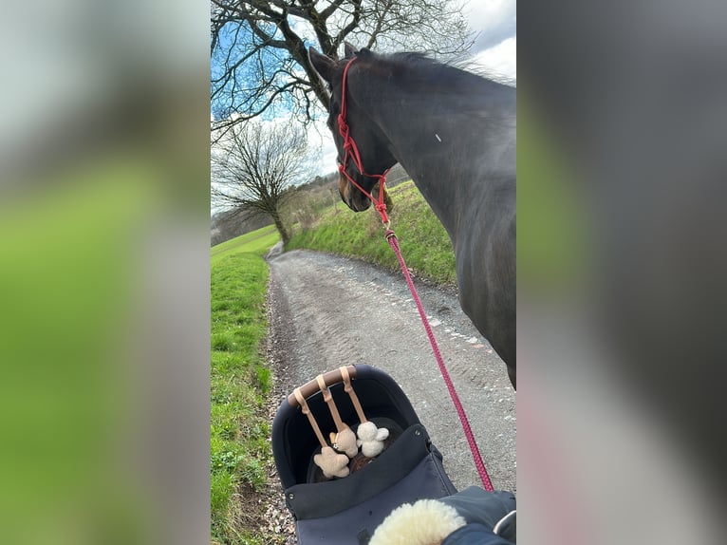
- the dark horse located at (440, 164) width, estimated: 0.62 m.
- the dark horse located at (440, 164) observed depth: 1.82 m.
